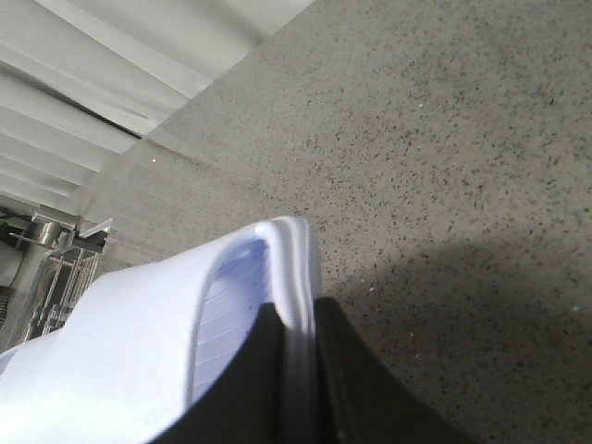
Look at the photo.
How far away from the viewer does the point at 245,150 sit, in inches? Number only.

20.8

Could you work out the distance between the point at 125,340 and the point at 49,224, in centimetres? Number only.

100.5

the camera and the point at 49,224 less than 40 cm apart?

no

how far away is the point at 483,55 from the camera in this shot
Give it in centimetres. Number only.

30.0

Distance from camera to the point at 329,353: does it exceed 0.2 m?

no

